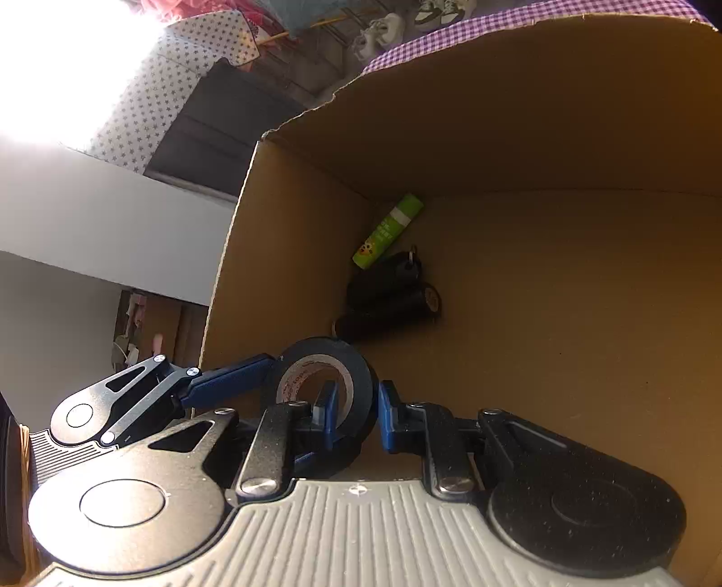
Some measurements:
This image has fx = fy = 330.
Of the black cylinder @ column 393, row 312 and the black tape roll @ column 363, row 381, is the latter farther from the camera? Return a boolean.

False

the depth at the black key fob @ column 386, row 276?

About 22.4cm.

What's the depth to the green glue stick @ column 388, row 233?

About 23.5cm.

Where along the depth axis is the surface at column 176, row 119, counting from the camera?

About 73.0cm.

Depth check: is the surface at column 312, row 22 in front of the surface at column 466, row 554 from the camera's point of view? Return a boolean.

False

I need to know which is nearer the camera, the surface at column 207, row 541 or the surface at column 389, row 360.

The surface at column 207, row 541.

What distance separates the black key fob @ column 386, row 276 from the black tape roll @ column 363, row 381?

About 10.4cm.

